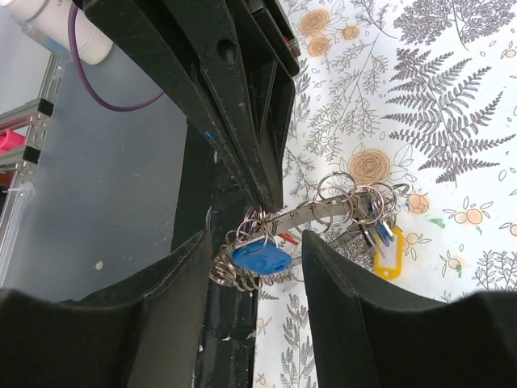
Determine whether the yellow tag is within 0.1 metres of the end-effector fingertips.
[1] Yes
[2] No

[2] No

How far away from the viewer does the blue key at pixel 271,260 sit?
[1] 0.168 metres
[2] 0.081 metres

[1] 0.168 metres

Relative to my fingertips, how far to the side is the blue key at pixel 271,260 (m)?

right: 0.008 metres

